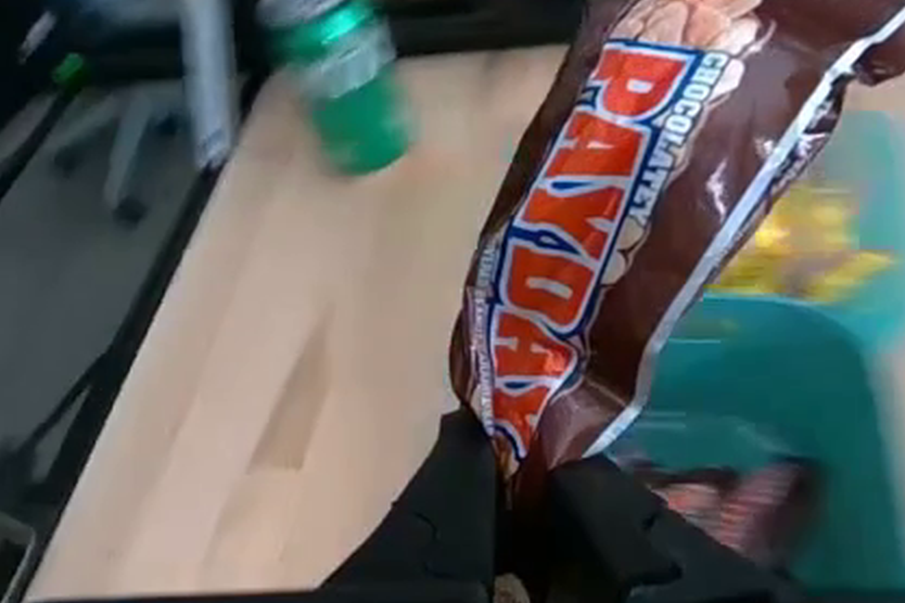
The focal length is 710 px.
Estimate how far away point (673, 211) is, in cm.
9.0
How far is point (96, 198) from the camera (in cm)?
195.1
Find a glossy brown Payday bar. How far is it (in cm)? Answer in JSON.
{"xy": [734, 31], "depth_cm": 9.1}
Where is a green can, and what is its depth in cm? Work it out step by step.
Position in the image: (335, 46)
Endpoints: (300, 87), (392, 43)
Size in the image = √((392 − 300)² + (87 − 43)²) = 102 px
Real size ≈ 6.3 cm
Depth = focal length × real size / size in the image = 710 × 6.3 / 102 = 43.9 cm
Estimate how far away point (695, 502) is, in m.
0.288
